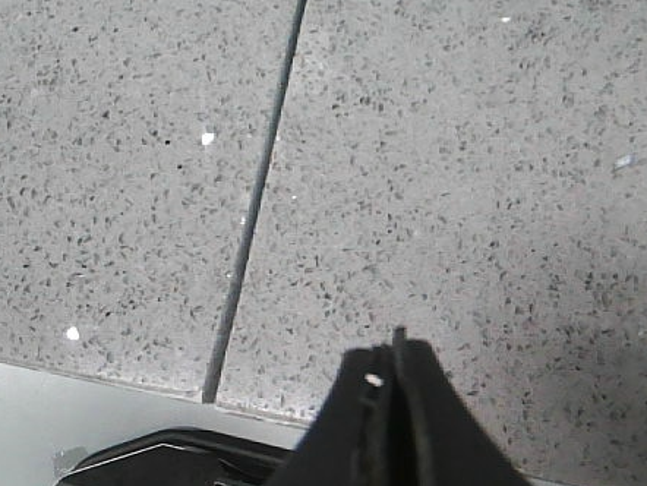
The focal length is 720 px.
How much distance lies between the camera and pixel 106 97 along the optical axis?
267 mm

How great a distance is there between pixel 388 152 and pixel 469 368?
0.076 metres

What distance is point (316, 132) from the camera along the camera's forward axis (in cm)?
25.0

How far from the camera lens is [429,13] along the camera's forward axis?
0.826ft

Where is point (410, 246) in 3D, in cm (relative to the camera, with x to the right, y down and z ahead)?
(2.9, 0.1, 23.6)

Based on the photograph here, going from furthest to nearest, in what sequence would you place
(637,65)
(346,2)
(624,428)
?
(346,2) → (637,65) → (624,428)

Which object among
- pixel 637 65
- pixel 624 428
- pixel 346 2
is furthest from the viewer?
pixel 346 2

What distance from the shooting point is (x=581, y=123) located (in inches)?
9.22

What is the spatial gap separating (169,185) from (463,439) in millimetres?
191

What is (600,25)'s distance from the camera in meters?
0.240

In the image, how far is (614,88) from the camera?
235mm

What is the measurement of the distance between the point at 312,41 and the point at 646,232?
13.2cm

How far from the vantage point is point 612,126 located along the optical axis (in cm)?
23.2

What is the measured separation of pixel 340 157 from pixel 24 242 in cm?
11.4

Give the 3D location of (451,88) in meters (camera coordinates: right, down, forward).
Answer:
(0.044, -0.053, 0.245)

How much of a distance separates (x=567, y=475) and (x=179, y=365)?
125 millimetres

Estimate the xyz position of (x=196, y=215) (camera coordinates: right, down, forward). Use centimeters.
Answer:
(-4.3, -0.9, 25.2)

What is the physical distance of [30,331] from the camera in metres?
0.253

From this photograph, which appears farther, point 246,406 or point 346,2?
point 346,2

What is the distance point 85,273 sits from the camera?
254 millimetres

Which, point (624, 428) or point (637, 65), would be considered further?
point (637, 65)
